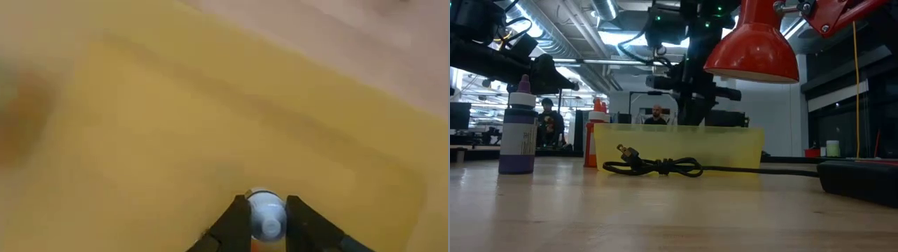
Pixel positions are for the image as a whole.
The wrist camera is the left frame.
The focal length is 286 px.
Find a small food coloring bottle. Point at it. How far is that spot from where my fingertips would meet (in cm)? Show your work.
Where the fingertips would meet: pixel (271, 207), depth ≈ 10.9 cm
Small food coloring bottle: pixel (266, 214), depth ≈ 9.5 cm
Forward = object depth - fingertip depth = 9.5 - 10.9 = -1.4 cm
Right of the fingertips ≈ -0.3 cm
Down from the fingertips ≈ 0.0 cm
Distance = √(forward² + right² + down²) = √((-1.4)² + (-0.3)² + 0.0²) = 1.4 cm
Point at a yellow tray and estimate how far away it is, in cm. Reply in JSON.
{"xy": [139, 150], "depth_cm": 17.3}
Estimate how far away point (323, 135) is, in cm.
17.3
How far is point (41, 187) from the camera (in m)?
0.172
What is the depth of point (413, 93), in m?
0.173
